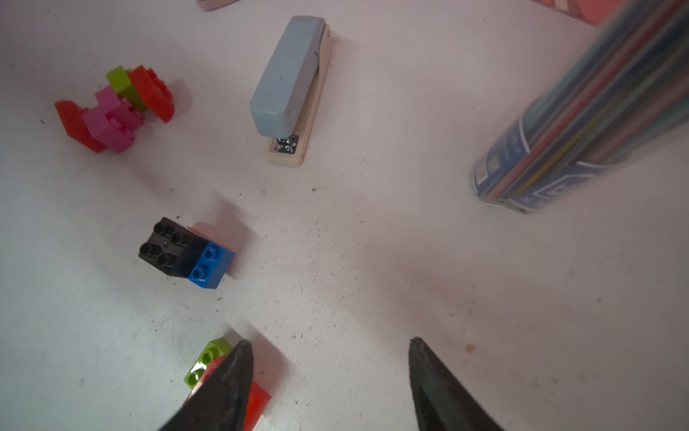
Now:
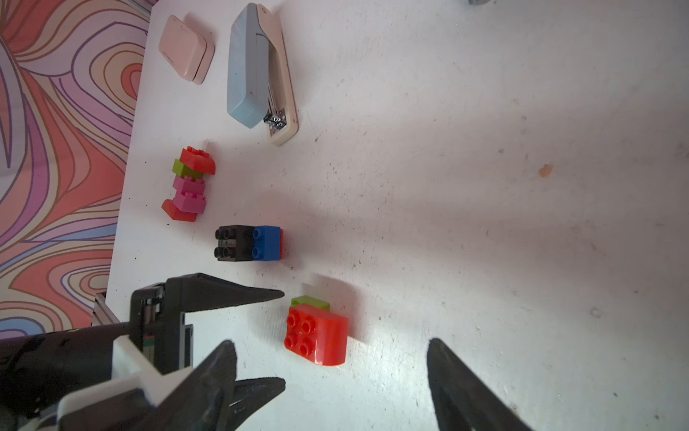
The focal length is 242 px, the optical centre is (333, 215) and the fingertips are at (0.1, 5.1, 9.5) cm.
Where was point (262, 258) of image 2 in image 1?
[201, 282]
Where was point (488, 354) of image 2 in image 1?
out of view
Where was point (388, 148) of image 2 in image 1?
[375, 252]
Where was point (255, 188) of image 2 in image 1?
[217, 180]
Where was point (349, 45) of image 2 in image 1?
[383, 138]
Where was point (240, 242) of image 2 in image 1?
[184, 253]
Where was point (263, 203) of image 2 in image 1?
[218, 204]
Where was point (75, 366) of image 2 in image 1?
out of view
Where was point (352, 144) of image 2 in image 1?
[346, 221]
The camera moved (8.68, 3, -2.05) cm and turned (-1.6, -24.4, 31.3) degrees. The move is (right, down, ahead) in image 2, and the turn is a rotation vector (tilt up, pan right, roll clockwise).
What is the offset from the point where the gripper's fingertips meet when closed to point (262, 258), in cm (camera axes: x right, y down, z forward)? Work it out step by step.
Match in image 1: (201, 282)
Lens distortion: small
Corrected for the turn = (201, 282) rotated by (1.6, 24.4, -31.3) degrees = (356, 296)
Disparity in x = 356 - 262 = 94 px
Pixels from centre = 356 - 333 = 23 px
Depth = (focal length · move right - pixels from centre · move ahead) / disparity = (242 · 8.68 - 23 · (-2.05)) / 94 = (2100.56 - (-47.15)) / 94 = 2147.71 / 94 = 22.8 cm
Right of the camera ≈ -6.7 cm
Down from the camera ≈ 3.8 cm
From the fingertips = (right, down, depth) - fingertips = (-6.7, 3.8, 22.8) - (0.1, 5.1, 9.5) = (-6.8, -1.3, 13.3) cm
Would closing now pinch that exact spot? no
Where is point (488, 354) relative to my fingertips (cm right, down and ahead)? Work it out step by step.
Match in image 1: out of view, so can't triangulate
Depth by eye ≈ 15.7 cm
Right of the camera ≈ 10.1 cm
Down from the camera ≈ 8.5 cm
From the fingertips = (right, down, depth) - fingertips = (10.1, 8.5, 15.7) - (0.1, 5.1, 9.5) = (10.0, 3.4, 6.2) cm
Would closing now pinch that exact spot? no
